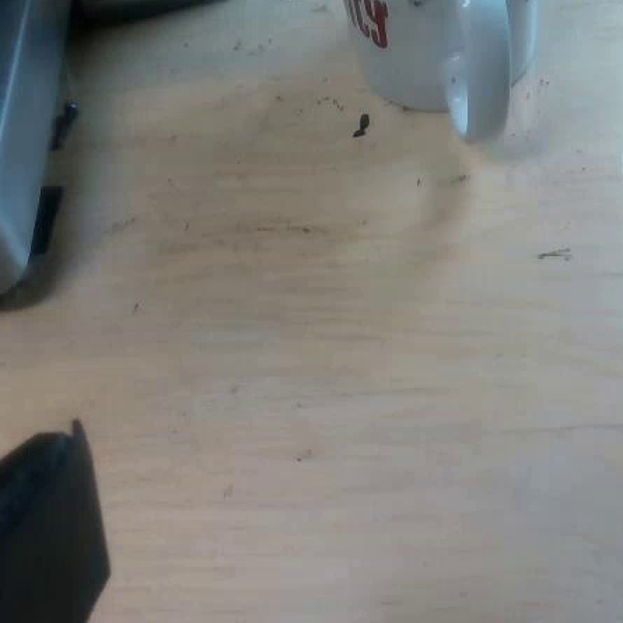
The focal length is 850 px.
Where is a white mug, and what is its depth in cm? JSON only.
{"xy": [441, 20], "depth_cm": 33.0}
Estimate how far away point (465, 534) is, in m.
0.28
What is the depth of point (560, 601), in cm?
26.3
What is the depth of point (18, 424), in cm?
32.4
